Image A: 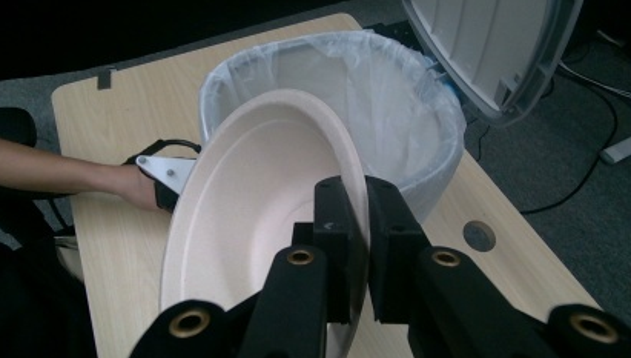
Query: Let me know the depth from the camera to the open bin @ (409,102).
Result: ~31.9cm
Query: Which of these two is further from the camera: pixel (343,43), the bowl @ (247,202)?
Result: pixel (343,43)
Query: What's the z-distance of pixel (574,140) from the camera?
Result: ~148.9cm
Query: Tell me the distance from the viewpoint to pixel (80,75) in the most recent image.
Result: ~135.3cm
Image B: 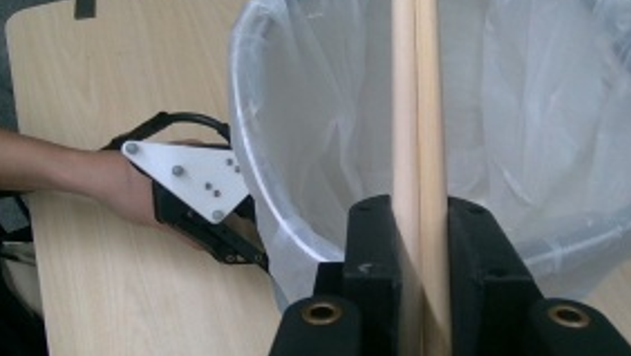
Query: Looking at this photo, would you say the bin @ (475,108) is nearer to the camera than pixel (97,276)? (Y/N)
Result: Y
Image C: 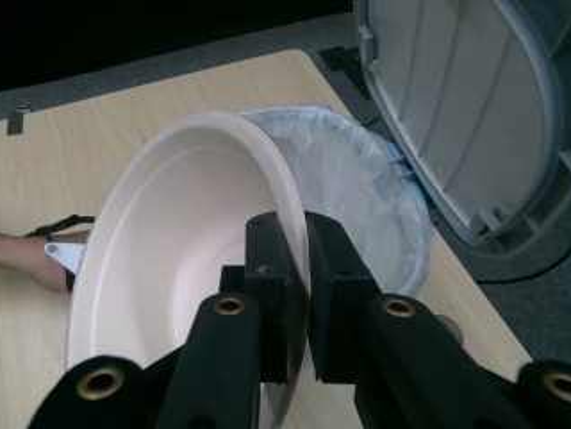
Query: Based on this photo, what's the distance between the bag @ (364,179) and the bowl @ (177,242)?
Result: ~18.3cm
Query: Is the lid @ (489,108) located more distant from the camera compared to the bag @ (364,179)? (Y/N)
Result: N
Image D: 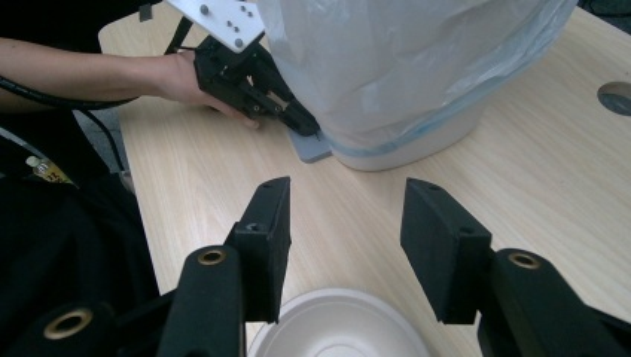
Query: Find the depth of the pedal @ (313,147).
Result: ~35.6cm
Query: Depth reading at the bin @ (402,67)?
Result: ~19.7cm
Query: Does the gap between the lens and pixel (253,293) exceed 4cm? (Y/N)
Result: Y
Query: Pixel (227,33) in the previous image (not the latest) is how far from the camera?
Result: ~147.9cm
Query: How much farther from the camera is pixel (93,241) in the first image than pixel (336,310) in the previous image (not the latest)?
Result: 37.9cm
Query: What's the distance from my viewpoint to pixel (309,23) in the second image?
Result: ~26.6cm
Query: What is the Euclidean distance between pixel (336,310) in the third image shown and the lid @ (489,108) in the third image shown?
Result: ~15.5cm
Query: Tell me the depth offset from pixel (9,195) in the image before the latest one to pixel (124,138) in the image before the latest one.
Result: ~7.5cm
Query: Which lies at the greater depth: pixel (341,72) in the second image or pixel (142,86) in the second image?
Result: pixel (142,86) in the second image
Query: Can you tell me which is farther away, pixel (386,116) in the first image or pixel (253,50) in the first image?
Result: pixel (386,116) in the first image
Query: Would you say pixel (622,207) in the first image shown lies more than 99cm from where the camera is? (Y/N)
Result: Y
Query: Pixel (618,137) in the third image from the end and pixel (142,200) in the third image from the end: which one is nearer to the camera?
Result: pixel (618,137) in the third image from the end
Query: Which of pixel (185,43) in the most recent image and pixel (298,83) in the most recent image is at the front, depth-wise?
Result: pixel (298,83) in the most recent image
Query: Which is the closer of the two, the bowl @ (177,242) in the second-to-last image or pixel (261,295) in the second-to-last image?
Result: pixel (261,295) in the second-to-last image
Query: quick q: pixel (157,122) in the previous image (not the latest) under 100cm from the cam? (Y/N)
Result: Y
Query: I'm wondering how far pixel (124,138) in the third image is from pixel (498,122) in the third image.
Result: ~53.0cm
